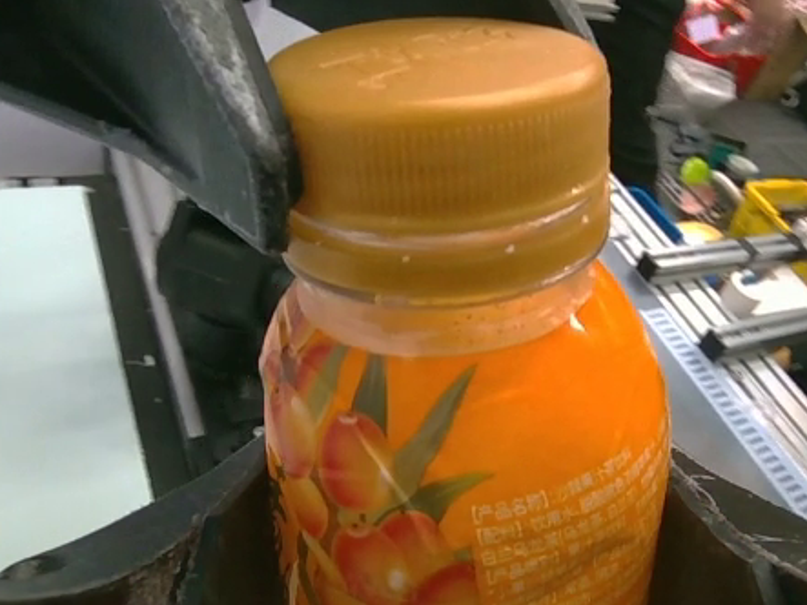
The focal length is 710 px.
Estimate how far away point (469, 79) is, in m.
0.077
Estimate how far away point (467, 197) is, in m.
0.074
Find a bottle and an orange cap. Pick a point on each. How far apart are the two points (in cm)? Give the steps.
Bottle: pixel (470, 420), depth ≈ 8.3 cm
Orange cap: pixel (450, 135), depth ≈ 7.2 cm
Offset across the image ≈ 3.0 cm
Depth offset = 8.3 − 7.2 = 1.1 cm
Distance = √(offset across the image² + depth offset²) = √(3.0² + 1.1²) = 3.2 cm
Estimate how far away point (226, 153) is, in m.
0.072
